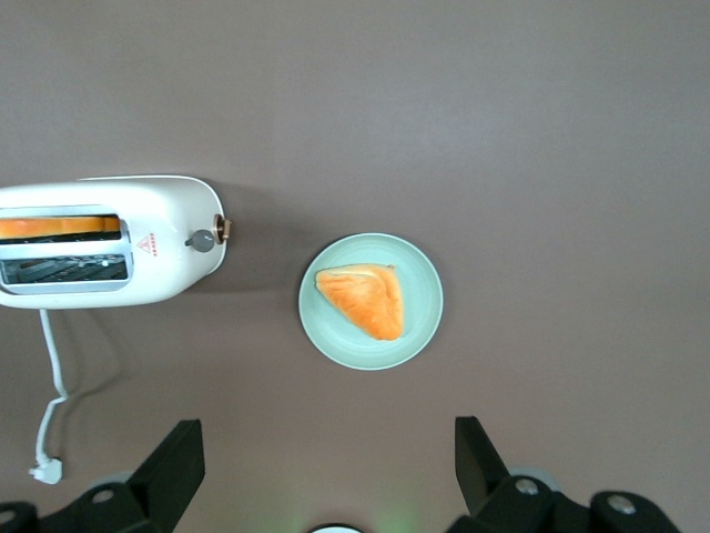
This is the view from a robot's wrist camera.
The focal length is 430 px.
Looking down from my wrist, is the toaster button located at [201, 240] off to my left? Return a boolean.

True

Is the gripper going to be short of the toaster button located at [201, 240] even after moving 10 centimeters in the direction it points? Return a boolean.

True

Per the end effector's camera, does it need to go up or down to point at the toaster button located at [201, 240]?

Up

